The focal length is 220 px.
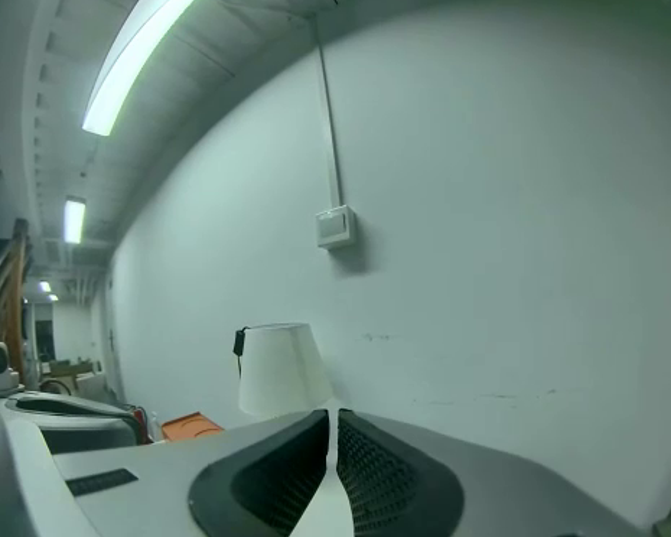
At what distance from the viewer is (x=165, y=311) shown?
1.083 meters

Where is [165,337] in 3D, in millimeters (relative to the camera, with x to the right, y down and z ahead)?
(-1033, 384, 1075)

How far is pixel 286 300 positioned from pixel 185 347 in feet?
2.453

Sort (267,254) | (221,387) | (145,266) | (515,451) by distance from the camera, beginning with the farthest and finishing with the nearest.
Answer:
(145,266), (221,387), (267,254), (515,451)

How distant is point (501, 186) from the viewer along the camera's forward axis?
38.4 centimetres

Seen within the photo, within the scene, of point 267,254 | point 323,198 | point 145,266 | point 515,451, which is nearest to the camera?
point 515,451

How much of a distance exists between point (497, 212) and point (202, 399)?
1286 millimetres

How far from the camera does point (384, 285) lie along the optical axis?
0.482 meters

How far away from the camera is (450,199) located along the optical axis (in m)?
0.433

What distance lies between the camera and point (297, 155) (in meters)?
0.666

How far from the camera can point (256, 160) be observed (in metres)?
0.773

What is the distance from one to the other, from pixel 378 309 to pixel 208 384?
2.784 feet

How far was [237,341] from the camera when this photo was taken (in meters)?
0.462

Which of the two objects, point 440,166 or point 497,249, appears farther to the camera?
point 440,166

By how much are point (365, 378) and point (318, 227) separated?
15.17 inches

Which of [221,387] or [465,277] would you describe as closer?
[465,277]

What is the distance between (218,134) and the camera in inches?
38.54

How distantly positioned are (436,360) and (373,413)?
0.669 ft

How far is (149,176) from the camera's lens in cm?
161.3

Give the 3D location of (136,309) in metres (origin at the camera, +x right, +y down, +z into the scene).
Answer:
(-1.689, 0.295, 1.444)

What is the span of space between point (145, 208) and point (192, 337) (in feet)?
4.690

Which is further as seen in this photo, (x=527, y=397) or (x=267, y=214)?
(x=267, y=214)

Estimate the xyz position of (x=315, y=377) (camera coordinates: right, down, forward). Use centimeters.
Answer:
(-4.2, 22.0, 40.5)
